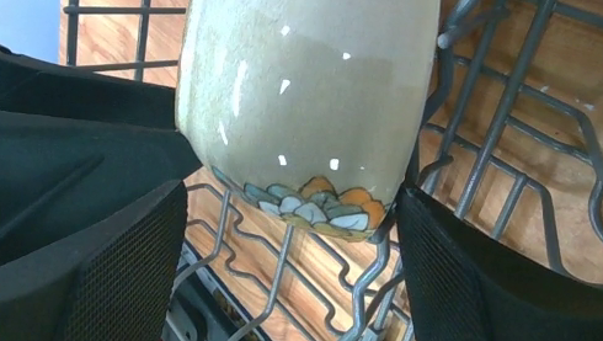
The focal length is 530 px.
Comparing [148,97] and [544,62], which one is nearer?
[544,62]

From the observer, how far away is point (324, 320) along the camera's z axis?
29.1 centimetres

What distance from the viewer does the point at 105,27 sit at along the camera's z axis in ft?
1.491

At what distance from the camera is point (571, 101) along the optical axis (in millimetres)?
170

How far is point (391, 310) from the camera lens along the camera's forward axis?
24.6cm

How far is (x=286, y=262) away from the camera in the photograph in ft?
0.986

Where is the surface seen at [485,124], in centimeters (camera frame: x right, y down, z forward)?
(6.8, -1.7, 19.5)

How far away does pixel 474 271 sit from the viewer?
8.6 cm

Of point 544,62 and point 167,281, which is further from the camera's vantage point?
point 544,62

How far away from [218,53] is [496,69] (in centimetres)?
10.6

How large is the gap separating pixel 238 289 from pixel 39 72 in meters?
0.196

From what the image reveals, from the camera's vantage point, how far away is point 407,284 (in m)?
0.124

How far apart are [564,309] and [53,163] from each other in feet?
0.522

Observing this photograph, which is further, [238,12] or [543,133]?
[543,133]

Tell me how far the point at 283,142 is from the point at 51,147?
0.086 meters

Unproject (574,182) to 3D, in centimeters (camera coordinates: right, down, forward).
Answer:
(9.1, 0.4, 17.5)

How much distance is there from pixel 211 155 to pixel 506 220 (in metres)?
0.114

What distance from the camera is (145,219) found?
0.113 meters

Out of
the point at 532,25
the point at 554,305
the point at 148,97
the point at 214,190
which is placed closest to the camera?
the point at 554,305

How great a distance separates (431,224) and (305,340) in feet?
0.706

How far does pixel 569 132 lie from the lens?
6.80 inches

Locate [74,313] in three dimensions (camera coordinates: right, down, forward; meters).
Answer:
(-0.033, 0.021, 0.080)

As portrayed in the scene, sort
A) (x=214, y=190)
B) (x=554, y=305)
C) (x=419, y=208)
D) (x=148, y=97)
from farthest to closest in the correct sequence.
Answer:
(x=214, y=190)
(x=148, y=97)
(x=419, y=208)
(x=554, y=305)
